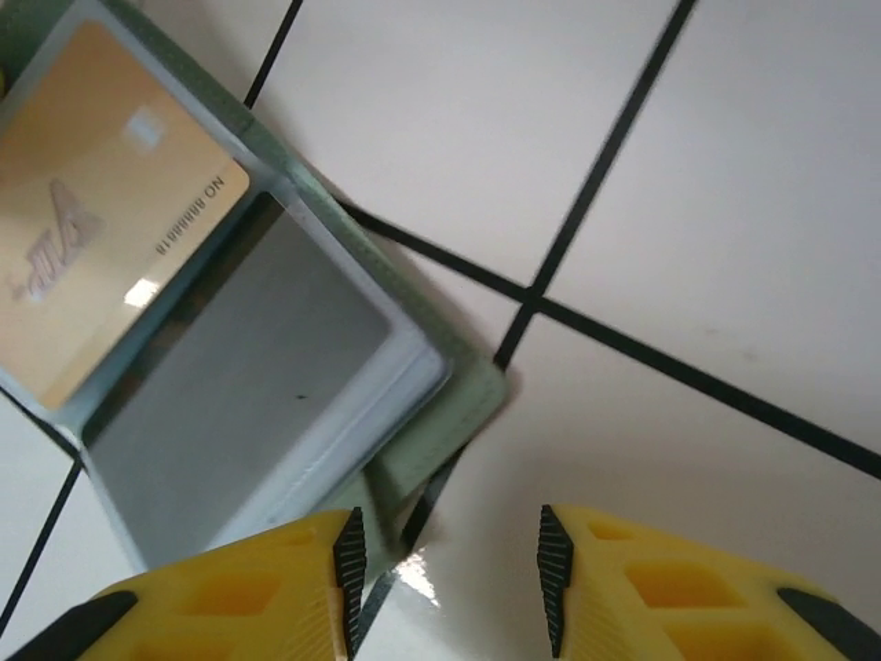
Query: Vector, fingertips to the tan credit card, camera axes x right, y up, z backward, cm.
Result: (-8.1, 7.2, -4.0)
